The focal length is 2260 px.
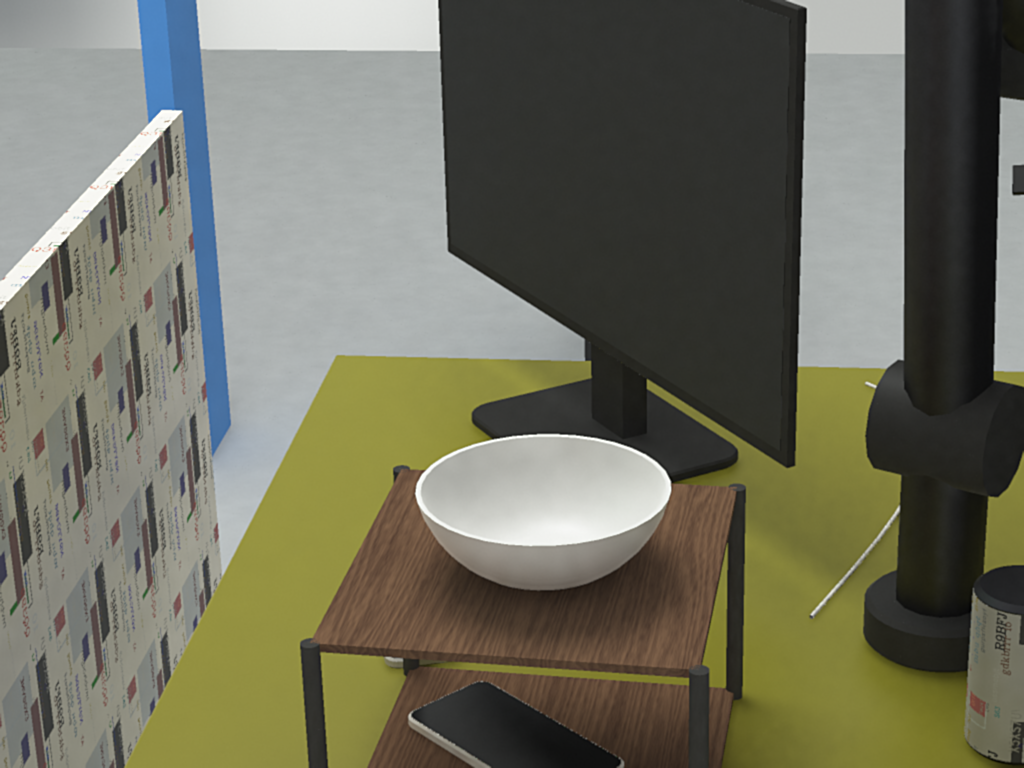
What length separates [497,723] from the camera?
1.566 m

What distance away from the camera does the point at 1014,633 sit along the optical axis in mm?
1484

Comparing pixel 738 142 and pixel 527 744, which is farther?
pixel 738 142

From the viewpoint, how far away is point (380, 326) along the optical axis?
166.09 inches

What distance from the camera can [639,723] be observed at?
1576 millimetres

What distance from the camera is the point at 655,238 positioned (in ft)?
6.098

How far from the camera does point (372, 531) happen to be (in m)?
1.506

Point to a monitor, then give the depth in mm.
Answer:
[637, 209], 1875 mm

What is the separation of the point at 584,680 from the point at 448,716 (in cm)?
11.3

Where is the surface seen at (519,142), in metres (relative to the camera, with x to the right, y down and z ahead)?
(0.007, -0.218, 2.041)

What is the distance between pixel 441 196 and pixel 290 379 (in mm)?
1031

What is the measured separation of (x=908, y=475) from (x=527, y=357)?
2.458 meters

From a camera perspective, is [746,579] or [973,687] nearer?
[973,687]

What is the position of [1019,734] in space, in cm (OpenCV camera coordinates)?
(33.9, 23.4, 151.2)

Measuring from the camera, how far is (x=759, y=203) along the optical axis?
170.8 centimetres

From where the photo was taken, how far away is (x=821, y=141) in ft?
17.107

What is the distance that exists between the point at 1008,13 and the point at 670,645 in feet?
1.566

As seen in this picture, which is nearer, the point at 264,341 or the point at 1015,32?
the point at 1015,32
